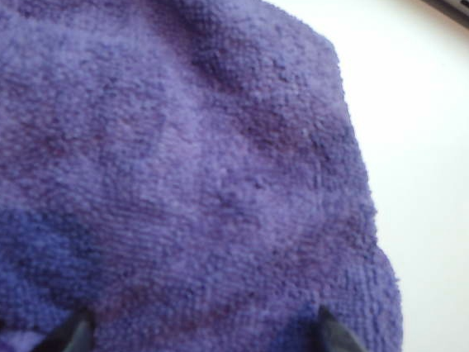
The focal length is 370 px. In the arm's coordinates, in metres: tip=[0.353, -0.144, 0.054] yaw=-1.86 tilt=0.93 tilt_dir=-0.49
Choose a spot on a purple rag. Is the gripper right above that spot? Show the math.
Purple rag: pixel (168, 178)
Where the gripper would land: (198, 320)
Offset right in the picture ≈ -0.013 m
Offset up in the picture ≈ 0.036 m
Picture right, in the arm's axes = (cos(yaw), sin(yaw)) = (cos(-1.86), sin(-1.86)) = (-0.285, -0.958)
Picture up, in the arm's axes = (-sin(yaw), cos(yaw)) = (0.958, -0.285)
Move = offset right × picture right + offset up × picture up = -0.013 × (-0.285, -0.958) + 0.036 × (0.958, -0.285) = (0.038, 0.002) m
Target = tip + move = (0.353, -0.144) + (0.038, 0.002) = (0.391, -0.142) m
Distance to move = √(0.038² + 0.002²) = 0.038 m
Lined up (within 0.02 m)? 0.038 ≥ 0.02, so no
